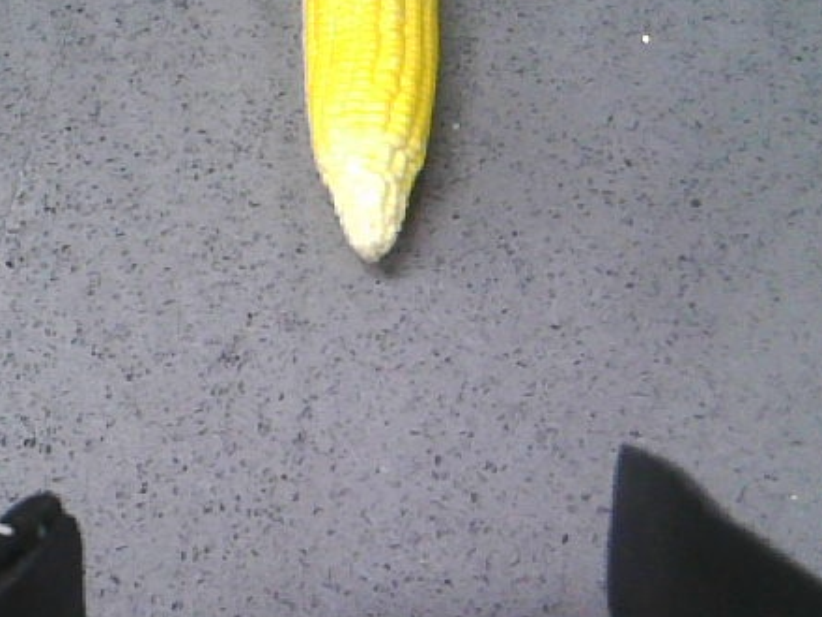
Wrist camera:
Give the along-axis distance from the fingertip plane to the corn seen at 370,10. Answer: 0.226 m.
